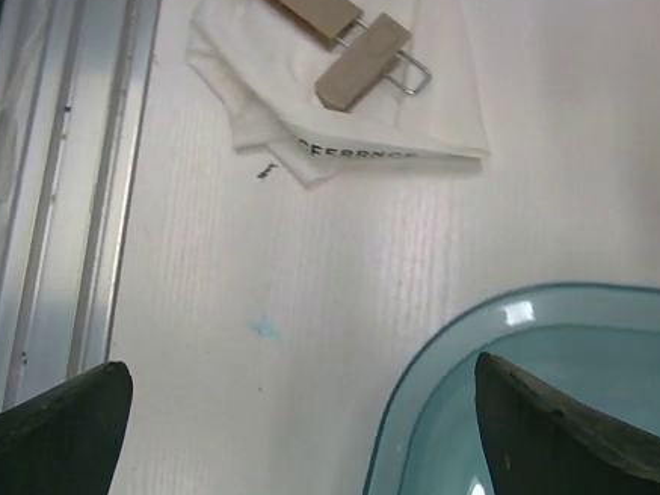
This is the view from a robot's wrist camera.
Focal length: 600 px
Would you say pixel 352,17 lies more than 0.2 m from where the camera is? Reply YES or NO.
YES

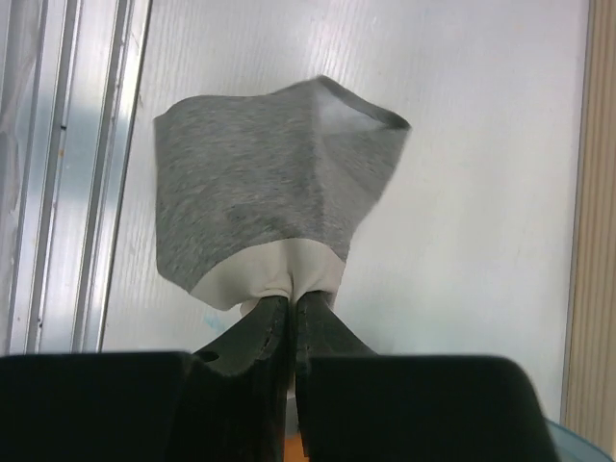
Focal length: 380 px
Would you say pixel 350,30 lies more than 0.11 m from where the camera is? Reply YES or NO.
YES

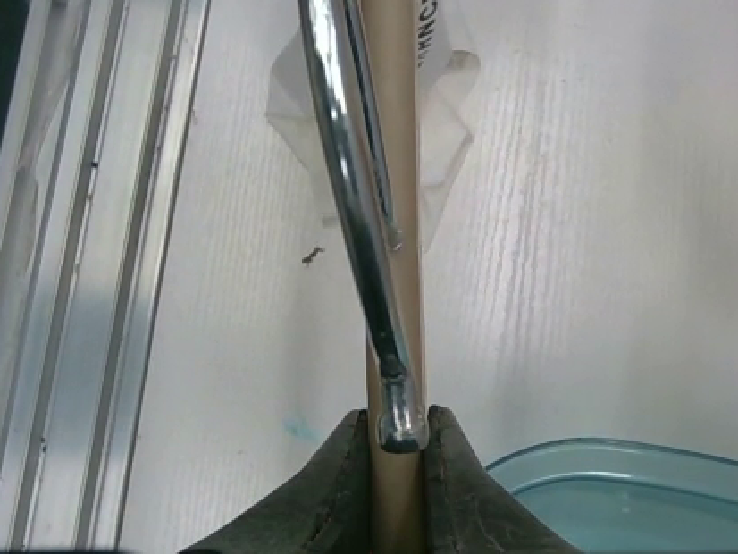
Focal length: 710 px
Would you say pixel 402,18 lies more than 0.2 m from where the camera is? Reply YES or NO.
NO

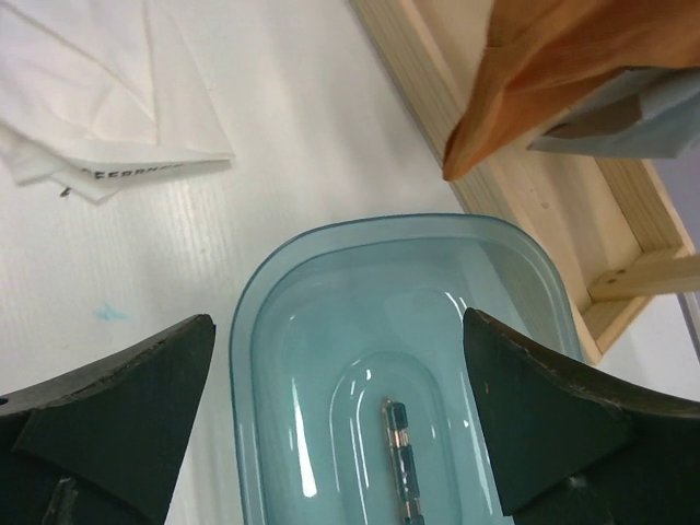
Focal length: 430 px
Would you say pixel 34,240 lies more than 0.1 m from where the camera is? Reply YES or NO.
YES

